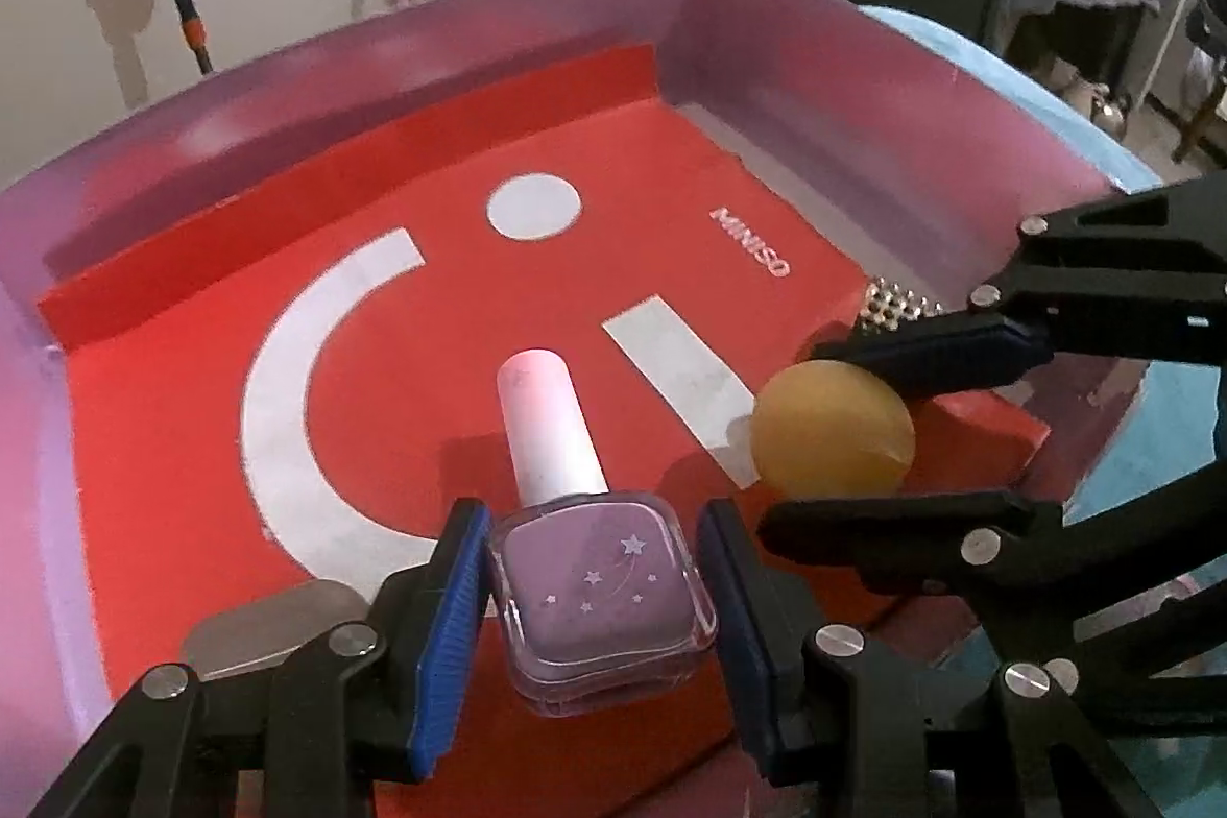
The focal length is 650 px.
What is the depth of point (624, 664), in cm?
9.2
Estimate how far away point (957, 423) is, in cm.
16.2
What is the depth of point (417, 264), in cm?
20.5
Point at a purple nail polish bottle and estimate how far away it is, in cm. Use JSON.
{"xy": [603, 606], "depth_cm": 9.7}
